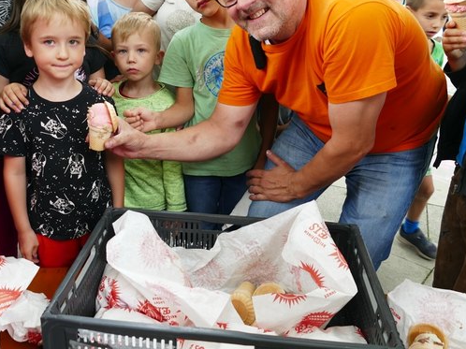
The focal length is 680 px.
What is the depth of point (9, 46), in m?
1.646
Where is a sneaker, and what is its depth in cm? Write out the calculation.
Position in the image: (418, 243)
Edge pixels: (400, 229), (435, 254)
Size in the image = sqrt((435 - 400)^2 + (254 - 229)^2) = 43 px
Real size: about 15.2 cm
Depth = focal length * real size / size in the image = 680 * 15.2 / 43 = 240.4 cm
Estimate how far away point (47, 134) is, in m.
1.543
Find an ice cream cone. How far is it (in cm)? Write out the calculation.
Position in the image: (100, 124)
Edge pixels: (96, 150), (105, 101)
Size in the image = sqrt((105 - 96)^2 + (150 - 101)^2) = 50 px
Real size: about 10.6 cm
Depth = focal length * real size / size in the image = 680 * 10.6 / 50 = 144.2 cm
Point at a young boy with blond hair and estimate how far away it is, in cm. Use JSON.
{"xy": [201, 86], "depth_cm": 183.2}
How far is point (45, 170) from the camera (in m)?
1.560
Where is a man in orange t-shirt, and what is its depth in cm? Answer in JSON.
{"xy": [317, 80], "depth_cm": 157.0}
